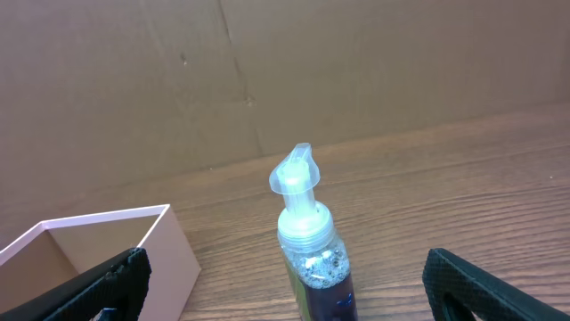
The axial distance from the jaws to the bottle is 3.2 inches.
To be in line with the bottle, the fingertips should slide 0.8 inches to the right.
